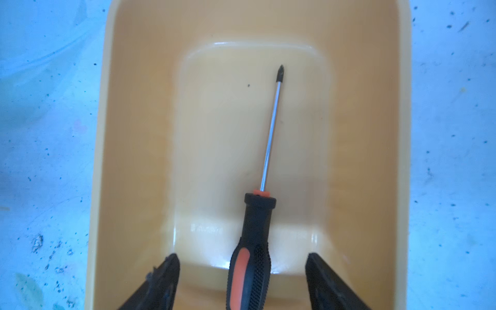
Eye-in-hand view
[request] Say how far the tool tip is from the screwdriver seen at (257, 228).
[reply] 4.1cm
